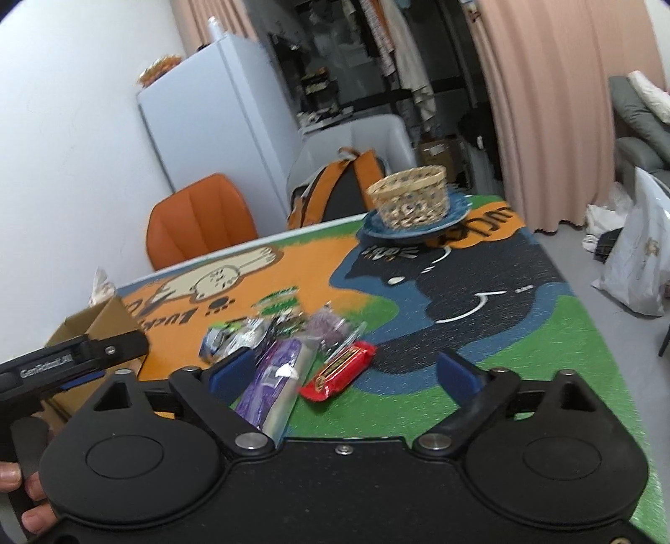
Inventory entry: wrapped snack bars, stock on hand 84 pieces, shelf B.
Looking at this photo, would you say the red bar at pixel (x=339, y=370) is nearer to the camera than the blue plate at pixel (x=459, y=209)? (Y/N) Y
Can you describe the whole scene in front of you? I'm facing a table with a colourful cartoon-printed cover, with a small pile of wrapped packets near my gripper and a basket on a blue plate towards the far end. Chairs stand around the table, one with an orange and black backpack on it. Behind them are a white cabinet, pinkish curtains and some hanging clothes.
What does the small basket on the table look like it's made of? Woven bamboo or wicker
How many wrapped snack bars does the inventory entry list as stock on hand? 84 pieces
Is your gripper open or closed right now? Open
